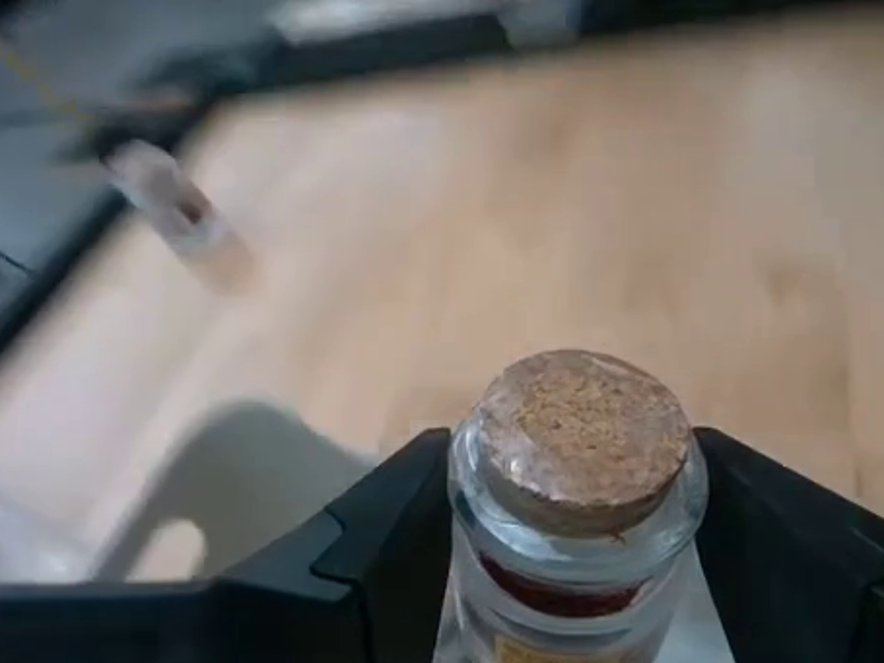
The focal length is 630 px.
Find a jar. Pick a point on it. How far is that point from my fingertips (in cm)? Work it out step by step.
Where the fingertips would meet: at (566, 466), depth ~ 11.0 cm
Jar: at (578, 465), depth ~ 8.3 cm
Ahead = object depth - fingertip depth = 8.3 - 11.0 = -2.7 cm
Right of the fingertips ~ -0.1 cm
Down from the fingertips ~ -0.5 cm
Straight-line distance = sqrt(ahead**2 + right**2 + down**2) = sqrt((-2.7)**2 + (-0.1)**2 + (-0.5)**2) = 2.7 cm
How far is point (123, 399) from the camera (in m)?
0.36
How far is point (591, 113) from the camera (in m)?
0.40
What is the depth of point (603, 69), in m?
0.43
